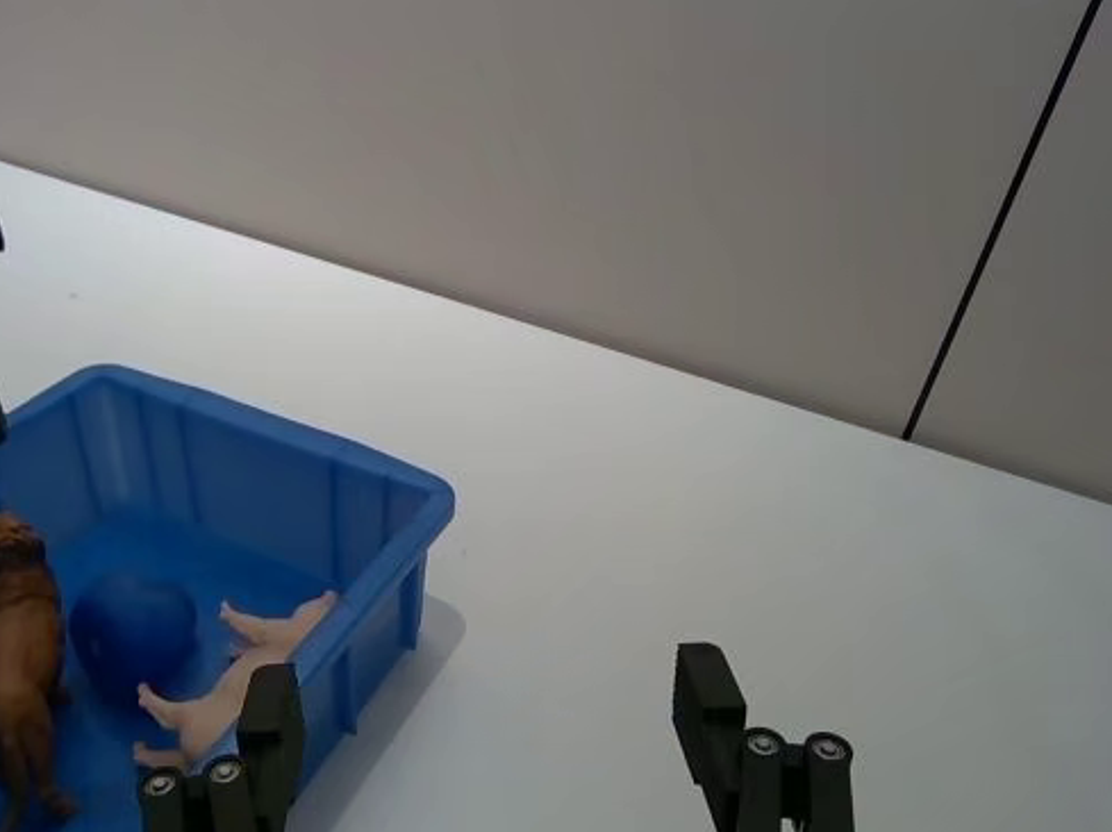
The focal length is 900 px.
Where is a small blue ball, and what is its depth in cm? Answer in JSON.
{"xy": [135, 621], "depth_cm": 32.2}
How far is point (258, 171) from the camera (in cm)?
64.6
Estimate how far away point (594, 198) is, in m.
0.54
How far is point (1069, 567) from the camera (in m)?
0.43
